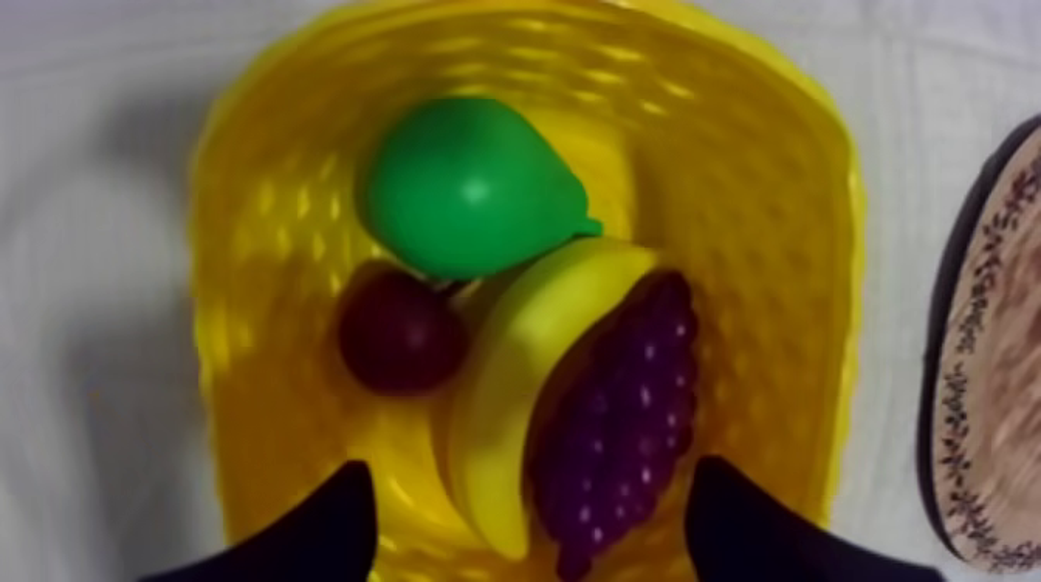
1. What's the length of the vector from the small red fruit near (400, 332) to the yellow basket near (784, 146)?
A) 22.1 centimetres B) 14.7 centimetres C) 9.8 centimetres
B)
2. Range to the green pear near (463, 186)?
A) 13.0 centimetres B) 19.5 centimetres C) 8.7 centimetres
B)
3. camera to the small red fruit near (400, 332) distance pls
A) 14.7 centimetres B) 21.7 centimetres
B)
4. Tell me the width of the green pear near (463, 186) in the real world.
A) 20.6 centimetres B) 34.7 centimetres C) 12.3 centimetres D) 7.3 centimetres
D)
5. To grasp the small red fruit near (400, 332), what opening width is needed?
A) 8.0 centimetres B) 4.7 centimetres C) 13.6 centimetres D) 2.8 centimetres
B)
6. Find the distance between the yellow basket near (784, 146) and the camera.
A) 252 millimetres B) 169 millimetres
B)
